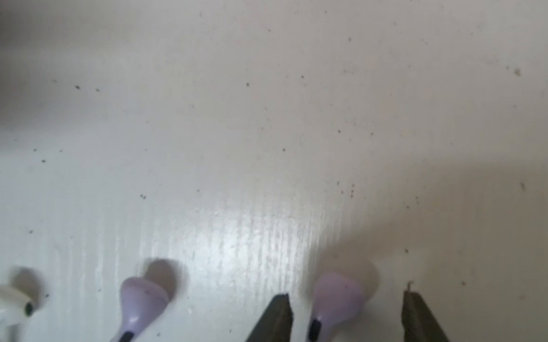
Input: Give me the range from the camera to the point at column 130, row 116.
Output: 13 centimetres
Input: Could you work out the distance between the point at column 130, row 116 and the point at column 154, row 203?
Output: 3 centimetres
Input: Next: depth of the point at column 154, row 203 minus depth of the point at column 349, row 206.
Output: 2 centimetres
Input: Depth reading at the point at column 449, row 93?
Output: 9 centimetres
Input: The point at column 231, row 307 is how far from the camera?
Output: 13 centimetres
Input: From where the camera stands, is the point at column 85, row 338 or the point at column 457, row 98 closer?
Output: the point at column 457, row 98
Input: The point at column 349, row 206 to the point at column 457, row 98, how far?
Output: 5 centimetres
